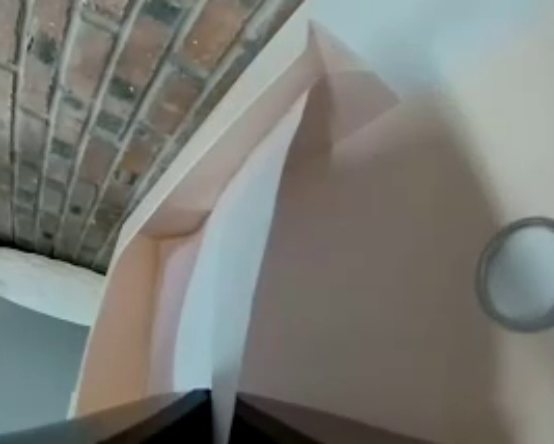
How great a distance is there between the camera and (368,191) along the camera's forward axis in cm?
13.1

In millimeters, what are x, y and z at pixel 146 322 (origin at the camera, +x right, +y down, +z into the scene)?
(-92, 73, 204)

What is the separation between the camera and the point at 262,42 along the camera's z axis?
32.4cm

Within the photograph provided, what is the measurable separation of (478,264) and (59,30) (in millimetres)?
435

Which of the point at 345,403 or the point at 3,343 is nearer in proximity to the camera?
the point at 345,403

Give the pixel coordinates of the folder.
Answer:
(233, 264)

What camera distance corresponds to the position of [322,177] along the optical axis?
15.4cm

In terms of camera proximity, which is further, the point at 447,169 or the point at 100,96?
the point at 100,96

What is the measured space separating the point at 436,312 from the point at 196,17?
345mm

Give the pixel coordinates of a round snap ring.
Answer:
[532,272]

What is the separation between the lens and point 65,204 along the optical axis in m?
0.568

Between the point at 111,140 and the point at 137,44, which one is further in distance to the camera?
the point at 111,140

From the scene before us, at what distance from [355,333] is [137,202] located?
0.552 metres

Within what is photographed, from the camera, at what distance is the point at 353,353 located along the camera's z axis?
105mm

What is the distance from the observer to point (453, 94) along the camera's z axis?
0.373ft

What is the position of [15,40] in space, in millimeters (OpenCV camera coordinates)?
(-311, -237, 278)

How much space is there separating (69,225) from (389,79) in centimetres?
73.6

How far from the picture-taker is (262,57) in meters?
0.316

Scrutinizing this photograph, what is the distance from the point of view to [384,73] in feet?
0.495
